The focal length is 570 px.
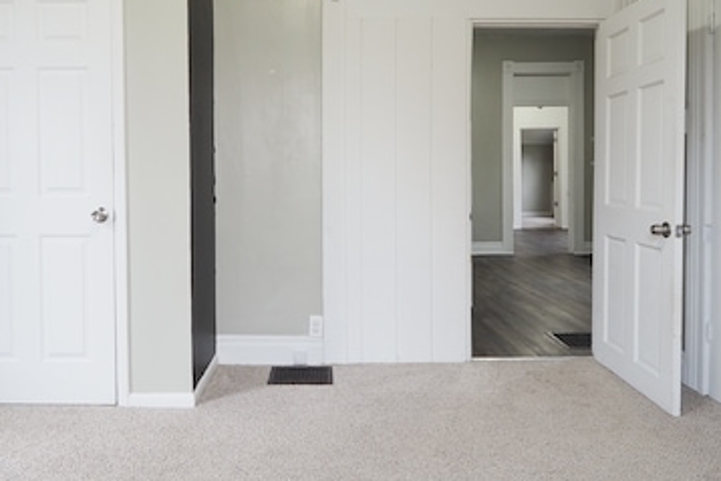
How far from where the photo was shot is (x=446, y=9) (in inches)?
131

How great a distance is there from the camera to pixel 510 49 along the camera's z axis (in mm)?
7425

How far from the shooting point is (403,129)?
337 centimetres

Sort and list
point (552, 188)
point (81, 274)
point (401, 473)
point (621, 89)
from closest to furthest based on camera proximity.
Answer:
point (401, 473) → point (81, 274) → point (621, 89) → point (552, 188)

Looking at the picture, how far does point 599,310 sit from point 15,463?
3076 millimetres

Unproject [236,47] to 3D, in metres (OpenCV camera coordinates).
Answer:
(-0.74, -1.15, 3.23)

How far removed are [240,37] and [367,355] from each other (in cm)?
203

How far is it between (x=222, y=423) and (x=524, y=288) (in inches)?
152

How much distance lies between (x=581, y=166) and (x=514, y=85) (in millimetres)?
1345

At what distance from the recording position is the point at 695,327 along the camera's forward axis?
3.14m

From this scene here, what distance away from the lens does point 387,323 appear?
3495mm

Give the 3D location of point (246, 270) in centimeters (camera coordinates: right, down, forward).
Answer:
(-69, 17, 340)

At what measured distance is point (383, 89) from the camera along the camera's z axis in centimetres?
333

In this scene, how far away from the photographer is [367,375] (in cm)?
330

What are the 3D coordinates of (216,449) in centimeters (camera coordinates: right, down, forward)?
(-60, 85, 239)

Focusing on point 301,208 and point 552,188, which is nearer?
point 301,208

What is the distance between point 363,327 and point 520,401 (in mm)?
940

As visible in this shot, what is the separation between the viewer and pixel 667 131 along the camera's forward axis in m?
2.79

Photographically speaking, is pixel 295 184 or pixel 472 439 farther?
pixel 295 184

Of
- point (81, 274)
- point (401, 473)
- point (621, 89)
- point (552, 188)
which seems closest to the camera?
point (401, 473)

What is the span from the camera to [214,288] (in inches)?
131

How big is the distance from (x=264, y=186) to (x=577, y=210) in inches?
226

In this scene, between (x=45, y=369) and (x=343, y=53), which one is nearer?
(x=45, y=369)
